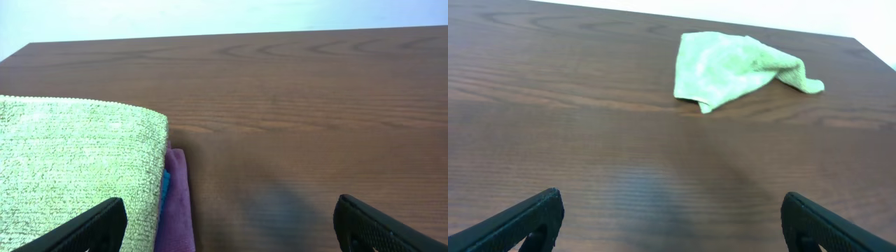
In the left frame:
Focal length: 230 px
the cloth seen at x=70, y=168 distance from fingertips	0.122 metres
